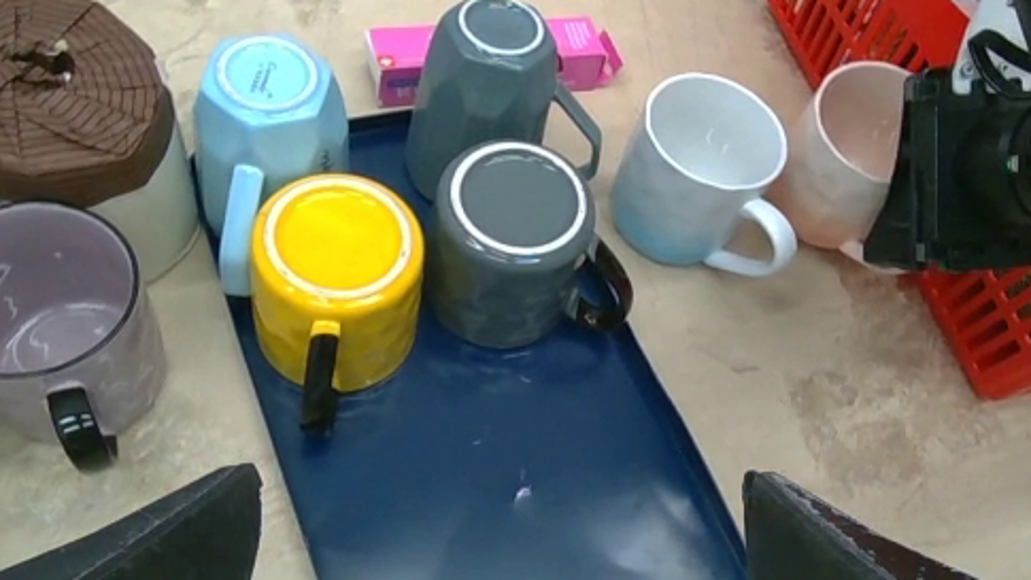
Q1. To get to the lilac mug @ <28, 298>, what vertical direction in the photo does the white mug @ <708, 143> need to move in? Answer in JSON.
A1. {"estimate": "down"}

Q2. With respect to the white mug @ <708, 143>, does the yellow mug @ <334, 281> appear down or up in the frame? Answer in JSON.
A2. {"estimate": "down"}

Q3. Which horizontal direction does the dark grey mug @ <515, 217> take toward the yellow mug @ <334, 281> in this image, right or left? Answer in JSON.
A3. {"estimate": "left"}

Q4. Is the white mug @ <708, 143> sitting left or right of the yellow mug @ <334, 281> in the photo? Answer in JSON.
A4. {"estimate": "right"}

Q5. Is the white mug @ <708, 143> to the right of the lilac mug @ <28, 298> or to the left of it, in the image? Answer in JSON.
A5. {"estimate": "right"}

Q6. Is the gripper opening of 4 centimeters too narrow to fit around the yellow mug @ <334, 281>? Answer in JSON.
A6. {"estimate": true}

